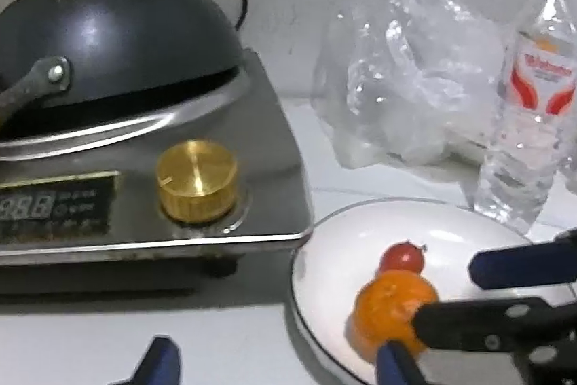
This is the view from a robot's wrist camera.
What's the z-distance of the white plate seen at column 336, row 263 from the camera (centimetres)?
25.6
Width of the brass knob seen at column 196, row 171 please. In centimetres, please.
3.7
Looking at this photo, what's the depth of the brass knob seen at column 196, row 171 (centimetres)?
18.8
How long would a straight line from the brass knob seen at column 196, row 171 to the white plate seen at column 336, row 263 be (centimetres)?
11.1
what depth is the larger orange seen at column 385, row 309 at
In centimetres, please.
18.6
